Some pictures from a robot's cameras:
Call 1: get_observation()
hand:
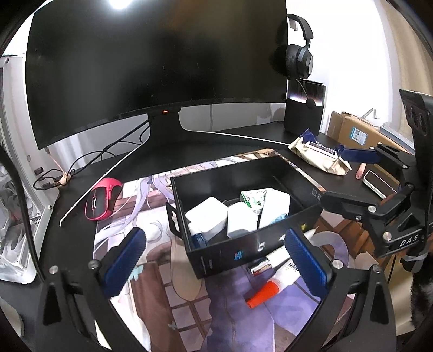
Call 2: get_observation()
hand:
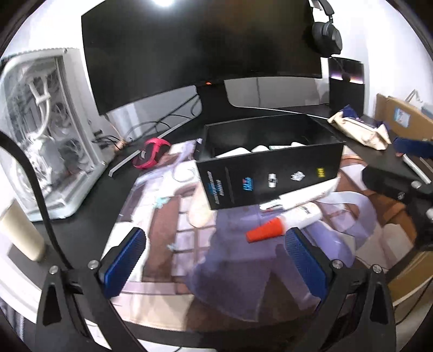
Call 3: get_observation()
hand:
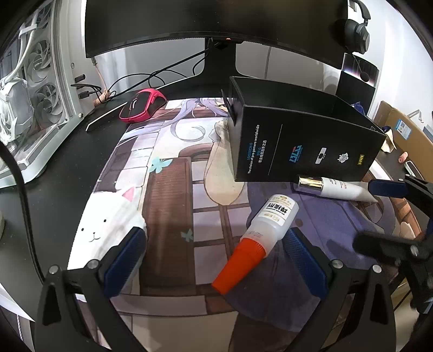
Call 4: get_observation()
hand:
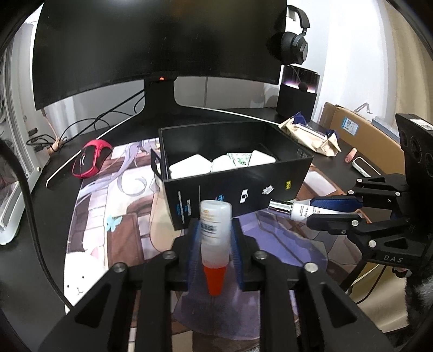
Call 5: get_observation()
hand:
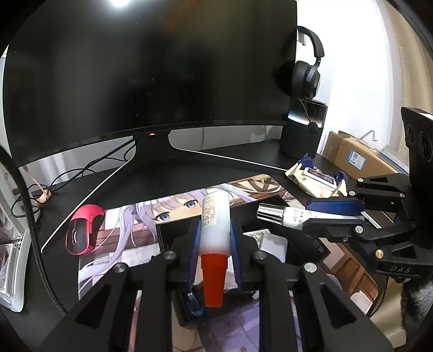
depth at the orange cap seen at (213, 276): 99 mm
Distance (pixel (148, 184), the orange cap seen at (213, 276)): 299 mm
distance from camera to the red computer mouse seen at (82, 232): 191 mm
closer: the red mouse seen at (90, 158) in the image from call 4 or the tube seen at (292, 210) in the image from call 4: the tube
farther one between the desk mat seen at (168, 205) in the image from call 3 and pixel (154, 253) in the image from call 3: the desk mat seen at (168, 205) in the image from call 3
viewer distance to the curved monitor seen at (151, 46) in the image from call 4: 223 mm
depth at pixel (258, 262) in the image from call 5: 73 mm
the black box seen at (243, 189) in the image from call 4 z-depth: 167 mm
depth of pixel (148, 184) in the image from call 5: 353 mm
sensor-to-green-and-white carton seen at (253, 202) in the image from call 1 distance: 243 mm
